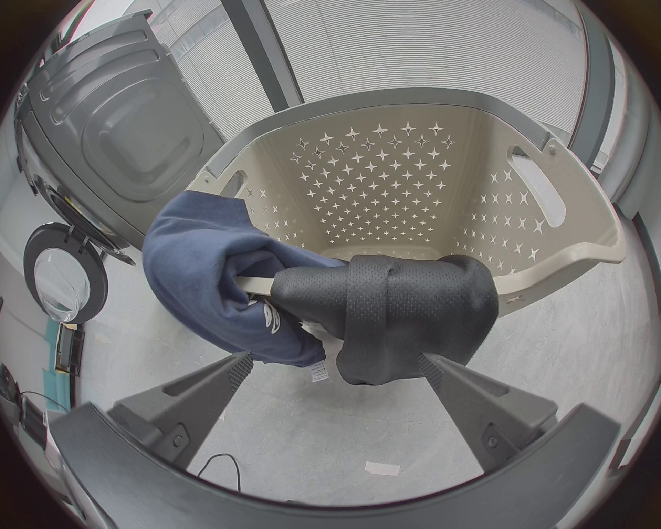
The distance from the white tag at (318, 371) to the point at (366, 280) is 245 mm.
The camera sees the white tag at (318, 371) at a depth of 260 mm.
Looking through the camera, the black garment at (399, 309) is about 78 mm away.
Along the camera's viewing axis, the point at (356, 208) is 366 mm out.
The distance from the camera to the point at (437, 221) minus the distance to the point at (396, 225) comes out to -53 mm.
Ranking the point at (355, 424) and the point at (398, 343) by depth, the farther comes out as the point at (355, 424).
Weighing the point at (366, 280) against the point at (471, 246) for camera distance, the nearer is the point at (366, 280).
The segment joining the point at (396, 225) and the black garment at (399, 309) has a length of 352 mm.
